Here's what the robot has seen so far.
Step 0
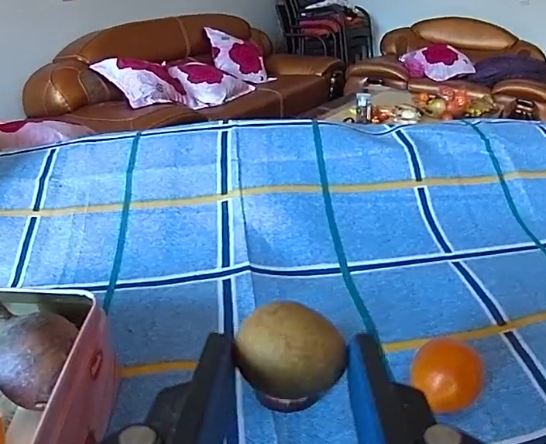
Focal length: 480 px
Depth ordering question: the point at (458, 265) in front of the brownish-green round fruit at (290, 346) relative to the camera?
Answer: no
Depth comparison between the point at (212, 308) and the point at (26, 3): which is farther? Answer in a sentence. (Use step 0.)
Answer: The point at (26, 3) is the farther one.
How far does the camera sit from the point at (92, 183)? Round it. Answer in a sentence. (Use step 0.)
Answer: It's about 37 centimeters away.
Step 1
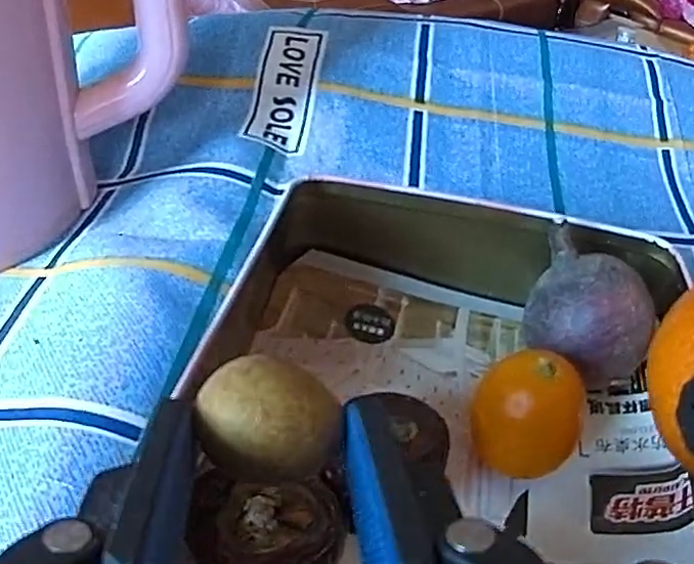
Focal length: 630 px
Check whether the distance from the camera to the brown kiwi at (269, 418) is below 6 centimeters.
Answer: no
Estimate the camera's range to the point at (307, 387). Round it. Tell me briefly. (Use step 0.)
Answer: Approximately 11 centimeters.
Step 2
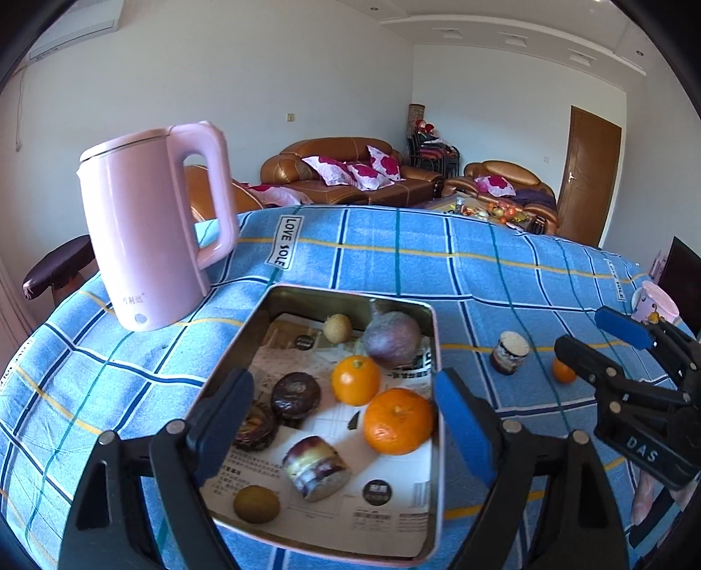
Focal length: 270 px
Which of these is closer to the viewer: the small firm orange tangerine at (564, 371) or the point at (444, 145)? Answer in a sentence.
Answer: The small firm orange tangerine at (564, 371) is closest.
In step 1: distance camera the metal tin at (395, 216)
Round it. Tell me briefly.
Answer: Somewhere near 24 centimeters.
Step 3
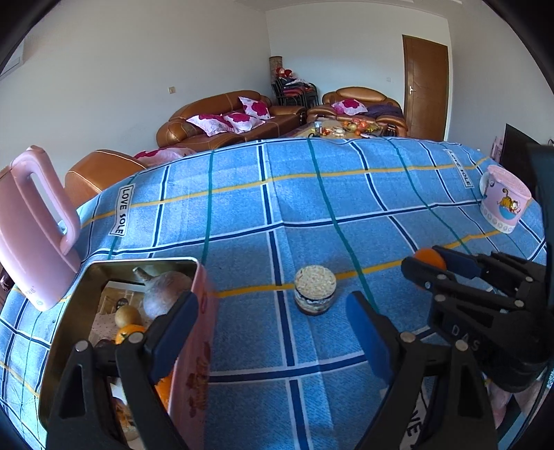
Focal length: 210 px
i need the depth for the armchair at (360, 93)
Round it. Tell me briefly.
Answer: Approximately 271 centimeters.
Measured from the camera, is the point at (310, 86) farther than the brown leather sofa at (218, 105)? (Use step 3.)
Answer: yes
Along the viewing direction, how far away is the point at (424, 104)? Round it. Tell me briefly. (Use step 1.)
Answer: Maybe 35 centimeters.
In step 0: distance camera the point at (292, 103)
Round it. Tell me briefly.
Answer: Estimated at 285 centimeters.
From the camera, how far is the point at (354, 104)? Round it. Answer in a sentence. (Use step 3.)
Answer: It's 259 centimeters away.
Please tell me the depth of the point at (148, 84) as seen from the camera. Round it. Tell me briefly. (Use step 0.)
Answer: Roughly 214 centimeters from the viewpoint.
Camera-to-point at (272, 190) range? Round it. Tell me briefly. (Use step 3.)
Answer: Roughly 28 centimeters.
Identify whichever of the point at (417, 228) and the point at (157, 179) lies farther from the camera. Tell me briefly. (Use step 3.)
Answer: The point at (157, 179).
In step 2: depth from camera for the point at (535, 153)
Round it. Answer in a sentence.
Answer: It's about 270 centimeters away.
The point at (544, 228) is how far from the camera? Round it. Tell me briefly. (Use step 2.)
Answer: Somewhere near 238 centimeters.
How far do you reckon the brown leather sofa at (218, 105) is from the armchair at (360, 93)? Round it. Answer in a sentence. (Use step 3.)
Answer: It comes to 234 centimeters.
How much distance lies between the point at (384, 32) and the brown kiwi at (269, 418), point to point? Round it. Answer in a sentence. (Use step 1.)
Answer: It's about 32 centimeters.
